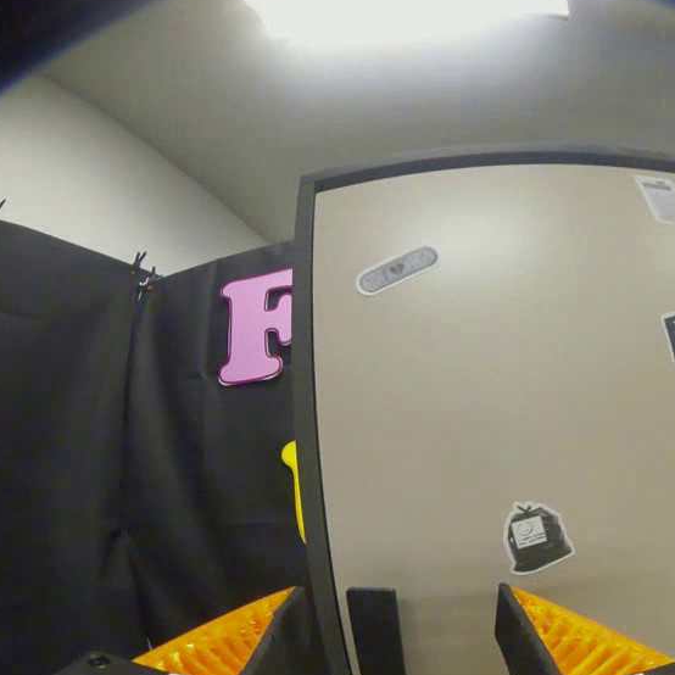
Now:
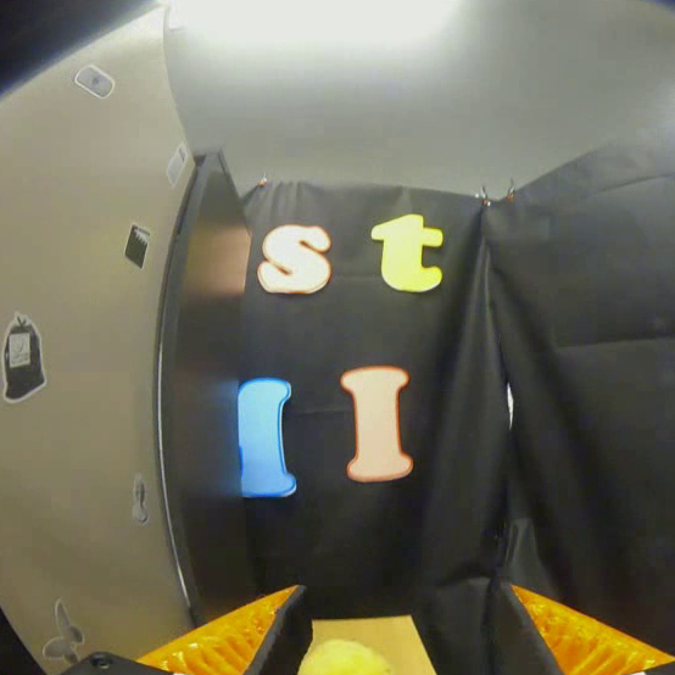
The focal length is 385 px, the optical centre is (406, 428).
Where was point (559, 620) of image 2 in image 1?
on the gripper
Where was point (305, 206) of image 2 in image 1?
hidden
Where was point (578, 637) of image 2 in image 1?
on the gripper
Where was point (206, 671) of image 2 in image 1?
on the gripper
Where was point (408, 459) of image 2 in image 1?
out of view
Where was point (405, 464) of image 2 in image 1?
out of view
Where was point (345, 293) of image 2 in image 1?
hidden
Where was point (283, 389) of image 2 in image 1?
hidden
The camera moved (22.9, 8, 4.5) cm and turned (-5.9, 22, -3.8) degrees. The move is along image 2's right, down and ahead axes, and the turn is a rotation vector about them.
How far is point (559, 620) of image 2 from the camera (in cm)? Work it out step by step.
In image 1: it moves with the camera, so can't triangulate
Depth by eye ≈ 10.6 cm
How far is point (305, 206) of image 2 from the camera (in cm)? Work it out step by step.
In image 1: hidden, so can't triangulate
Depth by eye ≈ 88.6 cm
